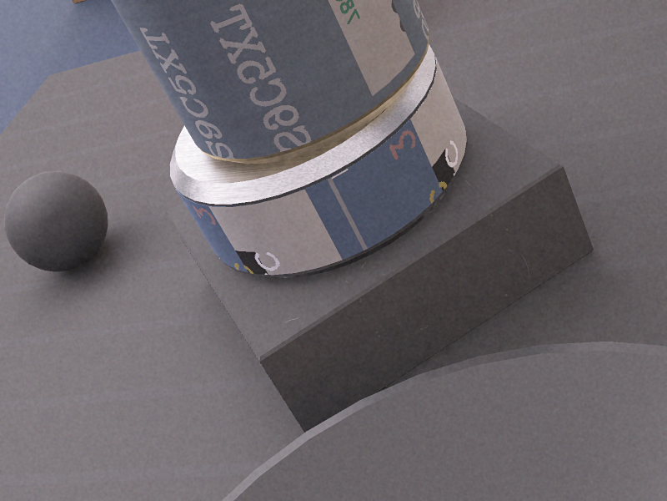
How far is the ball located at (56, 221) from me, looking through this camera?
A. 24 centimetres
B. 14 centimetres
C. 8 centimetres
D. 42 centimetres
D.

The spot at (462, 45) — depth?
A. 98 centimetres
B. 45 centimetres
B.

For the spot at (284, 475) and the spot at (638, 63), whose distance to the camera is larger?
A. the spot at (638, 63)
B. the spot at (284, 475)
A.

The spot at (478, 481) or the spot at (30, 408), farther from camera?
A. the spot at (30, 408)
B. the spot at (478, 481)
A.

closer one? the spot at (354, 112) / the spot at (17, 394)
A. the spot at (17, 394)
B. the spot at (354, 112)
B.

how far between the spot at (284, 475) and the ball located at (56, 221)
A. 19 centimetres
B. 153 centimetres
C. 38 centimetres
D. 76 centimetres
A.

Calculate the distance from the spot at (638, 63) to the spot at (30, 408).
A. 24 centimetres
B. 13 centimetres
A.

